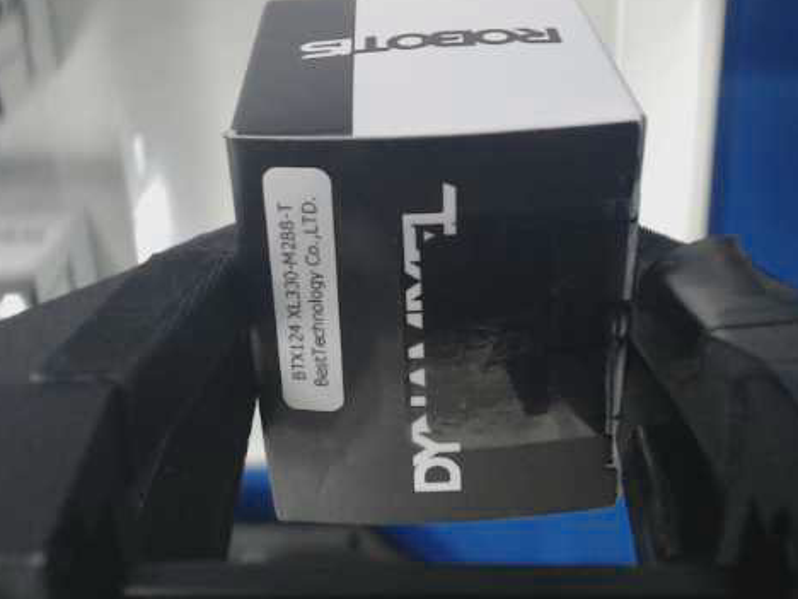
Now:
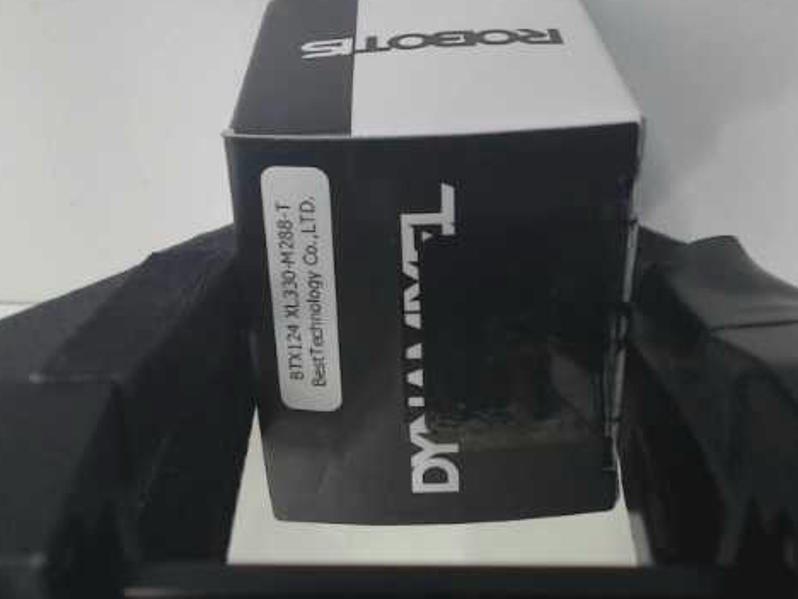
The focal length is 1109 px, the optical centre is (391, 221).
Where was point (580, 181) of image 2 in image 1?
moved
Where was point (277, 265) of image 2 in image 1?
moved
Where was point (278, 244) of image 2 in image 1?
moved
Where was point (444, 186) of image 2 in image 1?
moved
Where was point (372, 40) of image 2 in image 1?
moved
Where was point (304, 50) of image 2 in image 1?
moved
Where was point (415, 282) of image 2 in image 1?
moved
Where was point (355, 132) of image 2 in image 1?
moved
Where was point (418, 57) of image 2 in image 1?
moved
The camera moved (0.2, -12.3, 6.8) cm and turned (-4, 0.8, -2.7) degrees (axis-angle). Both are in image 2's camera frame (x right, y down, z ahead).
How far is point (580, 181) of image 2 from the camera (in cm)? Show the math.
Match in image 1: it moved, so can't triangulate
Depth by eye ≈ 12.4 cm
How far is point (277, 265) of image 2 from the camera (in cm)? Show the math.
Match in image 1: it moved, so can't triangulate
Depth by eye ≈ 13.0 cm
